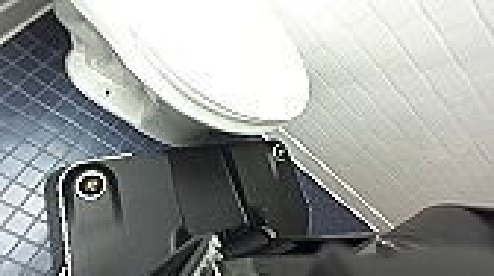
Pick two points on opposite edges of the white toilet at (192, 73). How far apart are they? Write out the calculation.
Physical size ≈ 71.1 cm
Edge pixels: (69, 73), (304, 73)
Size in the image = 304 − 69 = 235 px
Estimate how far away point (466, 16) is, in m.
0.584
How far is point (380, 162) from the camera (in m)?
1.085
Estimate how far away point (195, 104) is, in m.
0.544
